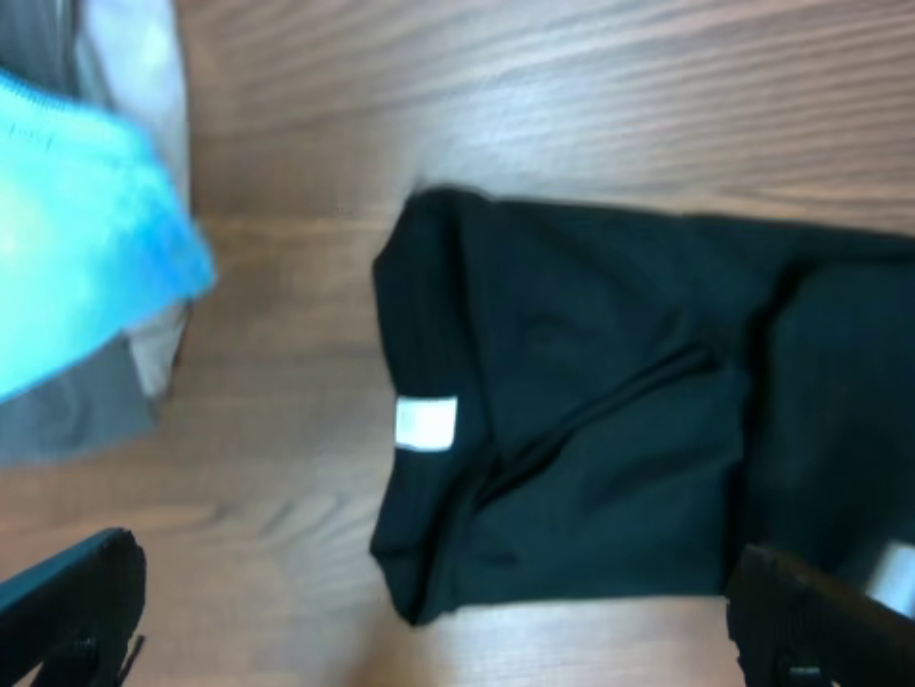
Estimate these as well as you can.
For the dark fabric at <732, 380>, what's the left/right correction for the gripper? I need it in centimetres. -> 16.0 cm to the right
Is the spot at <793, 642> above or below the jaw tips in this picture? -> below
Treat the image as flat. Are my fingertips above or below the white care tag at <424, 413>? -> below
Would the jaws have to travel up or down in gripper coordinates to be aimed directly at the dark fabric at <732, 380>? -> down
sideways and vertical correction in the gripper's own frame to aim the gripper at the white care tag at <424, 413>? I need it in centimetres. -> 0.8 cm to the left, 10.9 cm down
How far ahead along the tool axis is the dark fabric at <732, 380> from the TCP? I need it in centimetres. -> 22.3 cm
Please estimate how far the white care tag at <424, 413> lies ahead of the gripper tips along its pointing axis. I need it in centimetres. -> 21.5 cm
